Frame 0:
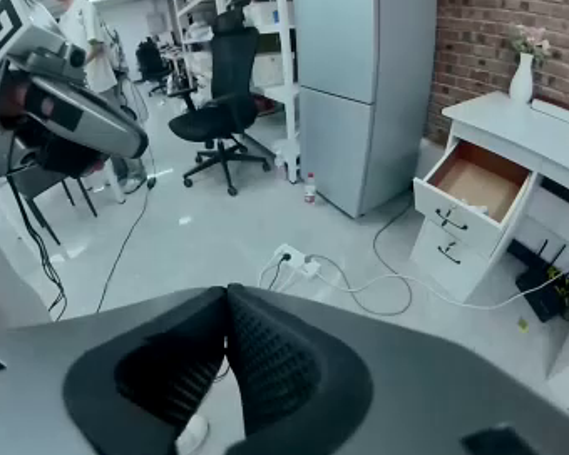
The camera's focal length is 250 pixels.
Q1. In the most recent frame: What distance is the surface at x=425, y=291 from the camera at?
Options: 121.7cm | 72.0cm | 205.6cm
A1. 121.7cm

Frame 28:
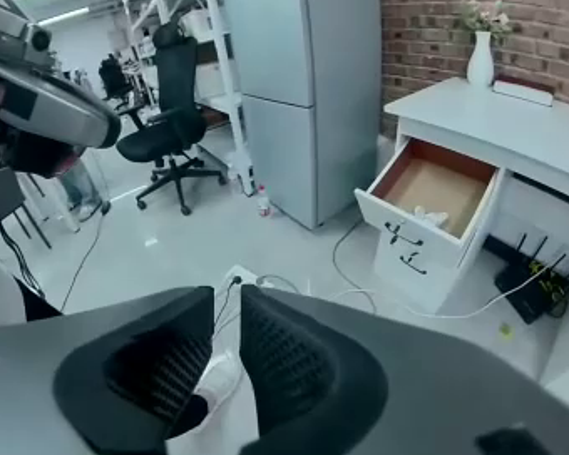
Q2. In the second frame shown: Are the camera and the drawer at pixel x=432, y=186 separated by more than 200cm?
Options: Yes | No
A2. No

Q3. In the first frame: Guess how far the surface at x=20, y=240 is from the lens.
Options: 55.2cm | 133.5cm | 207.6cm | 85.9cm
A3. 133.5cm

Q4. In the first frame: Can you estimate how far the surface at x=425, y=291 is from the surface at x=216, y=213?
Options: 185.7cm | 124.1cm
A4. 124.1cm

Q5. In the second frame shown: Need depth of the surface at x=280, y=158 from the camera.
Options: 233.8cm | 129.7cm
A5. 129.7cm

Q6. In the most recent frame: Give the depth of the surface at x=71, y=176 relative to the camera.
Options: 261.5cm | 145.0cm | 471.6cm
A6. 145.0cm

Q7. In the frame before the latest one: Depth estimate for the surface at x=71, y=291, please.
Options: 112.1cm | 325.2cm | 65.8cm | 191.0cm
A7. 112.1cm

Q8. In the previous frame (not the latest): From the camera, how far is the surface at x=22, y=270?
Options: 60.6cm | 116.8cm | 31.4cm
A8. 116.8cm

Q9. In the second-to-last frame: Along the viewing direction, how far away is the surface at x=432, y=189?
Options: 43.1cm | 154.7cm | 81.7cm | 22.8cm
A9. 81.7cm

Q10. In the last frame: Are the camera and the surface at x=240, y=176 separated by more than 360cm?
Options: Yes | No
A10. No

